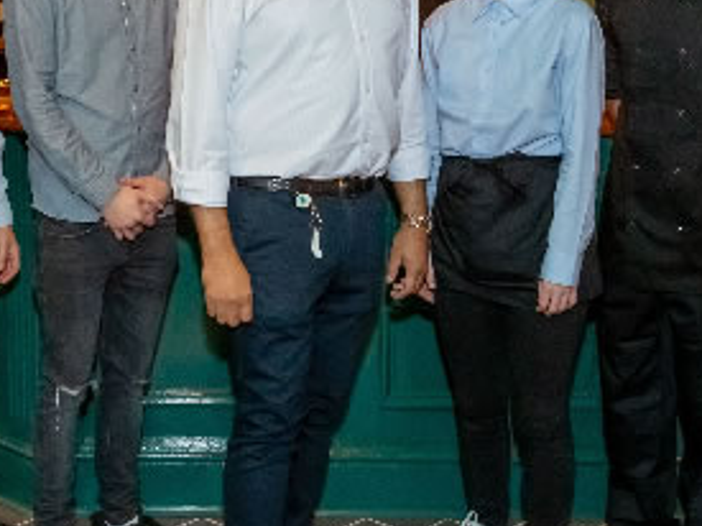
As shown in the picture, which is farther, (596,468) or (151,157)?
(596,468)

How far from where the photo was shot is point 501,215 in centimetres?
293

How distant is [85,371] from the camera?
3.05m

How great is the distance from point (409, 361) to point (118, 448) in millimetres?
890

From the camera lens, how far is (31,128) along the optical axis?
9.39 ft

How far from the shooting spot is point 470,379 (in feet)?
10.3

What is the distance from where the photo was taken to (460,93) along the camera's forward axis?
9.64 ft

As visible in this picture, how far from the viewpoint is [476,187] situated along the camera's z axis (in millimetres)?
2950

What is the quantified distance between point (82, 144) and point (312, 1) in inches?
26.8

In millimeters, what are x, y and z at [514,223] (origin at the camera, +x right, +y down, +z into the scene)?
(360, -91, 2924)

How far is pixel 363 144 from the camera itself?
2678 millimetres

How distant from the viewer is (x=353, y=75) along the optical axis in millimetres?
2612

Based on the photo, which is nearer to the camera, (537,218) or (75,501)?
(537,218)

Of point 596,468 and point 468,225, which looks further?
point 596,468

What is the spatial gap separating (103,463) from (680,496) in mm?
1525

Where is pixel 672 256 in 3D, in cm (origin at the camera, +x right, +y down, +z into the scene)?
(76, -2, 318)

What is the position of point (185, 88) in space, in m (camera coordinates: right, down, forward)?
(-0.33, -0.35, 2.52)

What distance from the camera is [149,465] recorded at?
3.67m

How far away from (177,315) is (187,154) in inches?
44.5

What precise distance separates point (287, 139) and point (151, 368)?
1.10 m

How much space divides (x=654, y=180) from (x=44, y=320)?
1.50 metres
